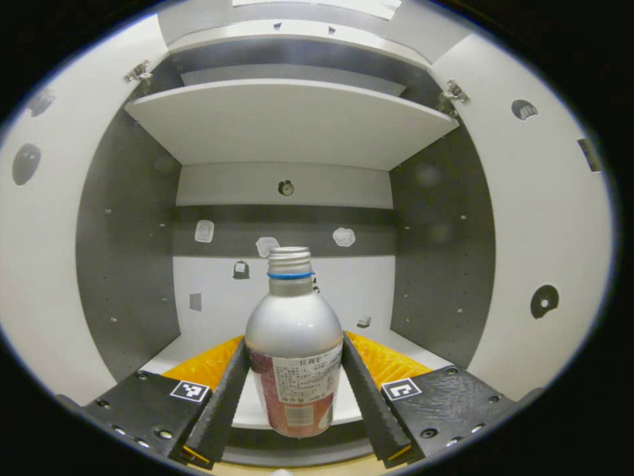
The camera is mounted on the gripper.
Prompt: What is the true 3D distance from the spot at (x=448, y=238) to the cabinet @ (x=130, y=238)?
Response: 46.7 centimeters

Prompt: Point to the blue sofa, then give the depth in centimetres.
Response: Not in view

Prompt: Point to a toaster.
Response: Not in this picture

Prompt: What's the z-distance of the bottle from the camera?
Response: 9.1 centimeters

